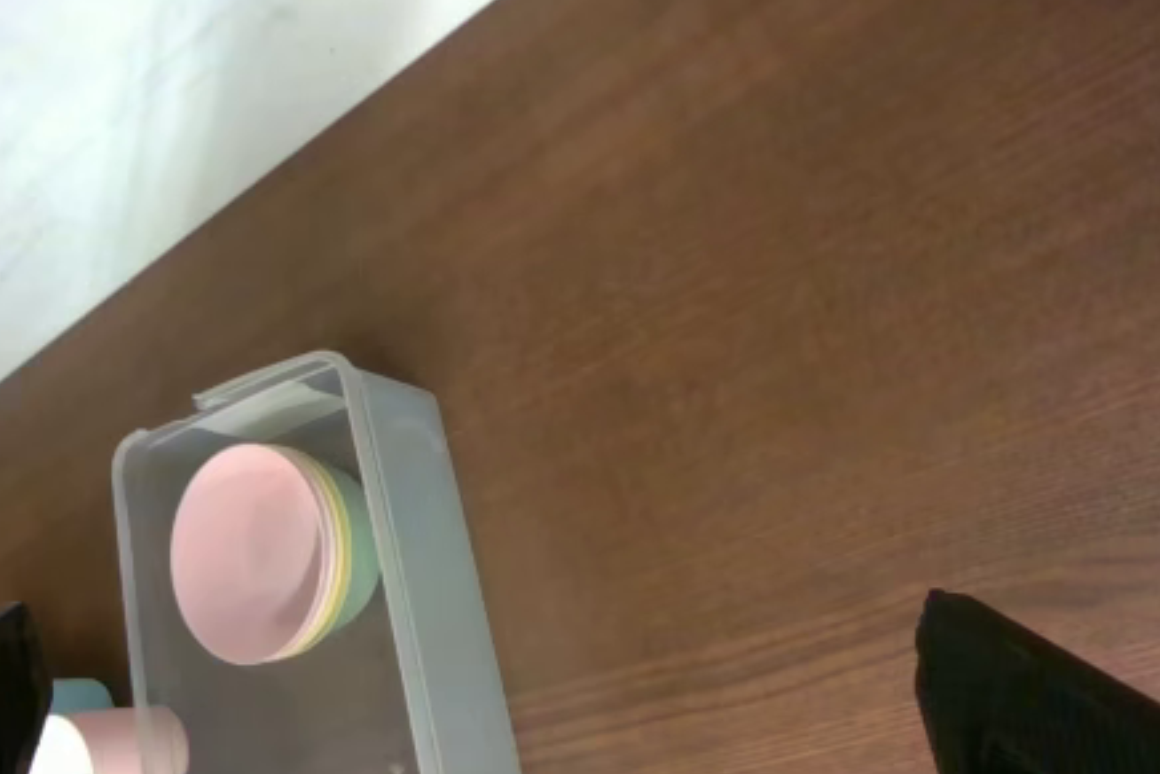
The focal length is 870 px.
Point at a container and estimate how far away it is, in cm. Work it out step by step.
Position in the image: (357, 724)
Endpoints: (126, 620), (474, 575)
Size in pixels = sqrt((474 - 126)^2 + (620 - 575)^2) = 351 px
Physical size: about 20.3 cm
Depth = focal length * physical size / size in pixels = 870 * 20.3 / 351 = 50.3 cm
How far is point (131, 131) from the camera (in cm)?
54.3
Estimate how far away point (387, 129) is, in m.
0.569
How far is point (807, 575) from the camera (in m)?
0.392
